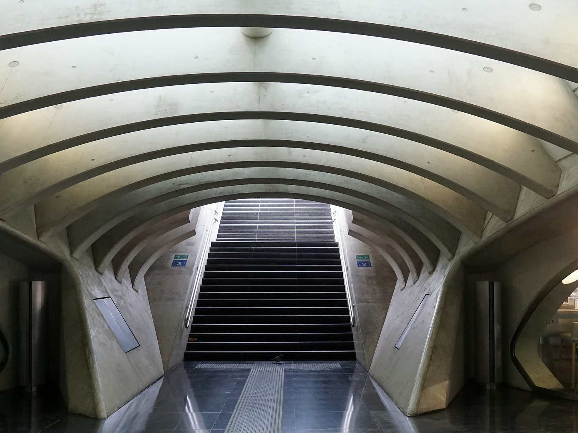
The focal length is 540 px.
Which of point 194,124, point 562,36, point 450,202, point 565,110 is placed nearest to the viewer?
point 562,36

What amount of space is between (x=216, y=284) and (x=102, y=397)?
8.92 meters

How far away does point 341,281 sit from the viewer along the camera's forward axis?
699 inches

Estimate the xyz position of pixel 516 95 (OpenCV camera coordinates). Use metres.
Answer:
(2.59, -1.38, 6.26)

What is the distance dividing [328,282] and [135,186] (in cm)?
941

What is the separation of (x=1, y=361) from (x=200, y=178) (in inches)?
211

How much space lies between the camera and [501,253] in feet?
34.9

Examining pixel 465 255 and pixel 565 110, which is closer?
pixel 565 110

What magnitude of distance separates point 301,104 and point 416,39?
2616mm

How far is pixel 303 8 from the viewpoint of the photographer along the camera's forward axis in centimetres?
462

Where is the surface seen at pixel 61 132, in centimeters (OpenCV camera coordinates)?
(-300, -111, 706)

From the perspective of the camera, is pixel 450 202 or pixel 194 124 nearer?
pixel 194 124

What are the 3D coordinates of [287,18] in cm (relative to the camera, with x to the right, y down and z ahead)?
(-1, -169, 461)

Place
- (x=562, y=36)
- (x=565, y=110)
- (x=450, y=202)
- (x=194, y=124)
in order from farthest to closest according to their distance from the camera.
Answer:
(x=450, y=202)
(x=194, y=124)
(x=565, y=110)
(x=562, y=36)

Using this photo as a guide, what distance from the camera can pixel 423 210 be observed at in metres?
11.4

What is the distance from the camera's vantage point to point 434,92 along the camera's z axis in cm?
596

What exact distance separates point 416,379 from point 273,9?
709cm

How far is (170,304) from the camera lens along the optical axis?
613 inches

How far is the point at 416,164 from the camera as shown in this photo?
8681 millimetres

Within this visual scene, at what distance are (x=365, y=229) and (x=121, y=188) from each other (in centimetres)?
812

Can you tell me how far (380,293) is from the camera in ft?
53.8

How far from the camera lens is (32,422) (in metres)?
8.08

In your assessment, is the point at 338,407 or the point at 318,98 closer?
the point at 318,98
